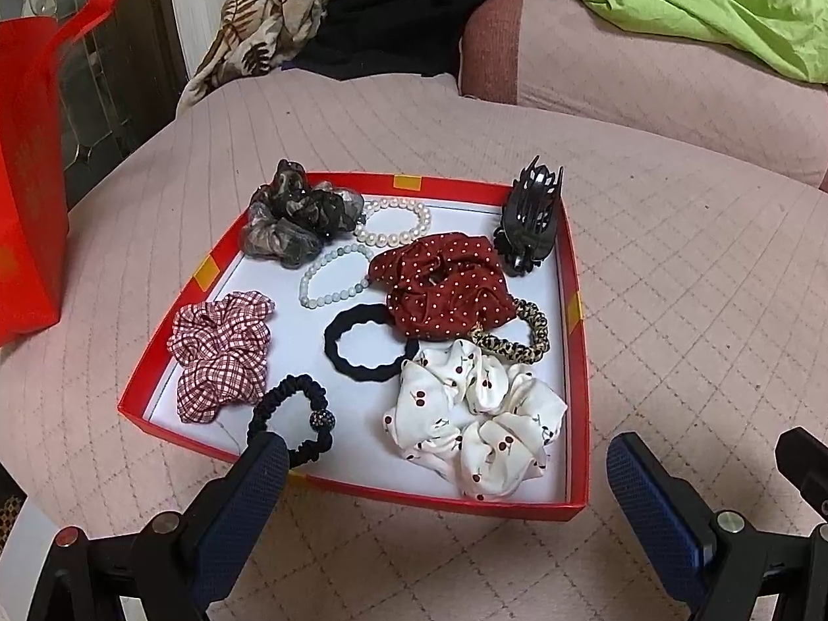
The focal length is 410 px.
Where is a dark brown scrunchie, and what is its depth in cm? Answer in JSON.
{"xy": [446, 284], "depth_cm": 23.5}
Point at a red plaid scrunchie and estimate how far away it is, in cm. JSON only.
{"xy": [219, 340], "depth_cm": 20.7}
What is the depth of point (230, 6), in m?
0.533
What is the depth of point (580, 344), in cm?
22.0
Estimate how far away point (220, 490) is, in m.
0.077
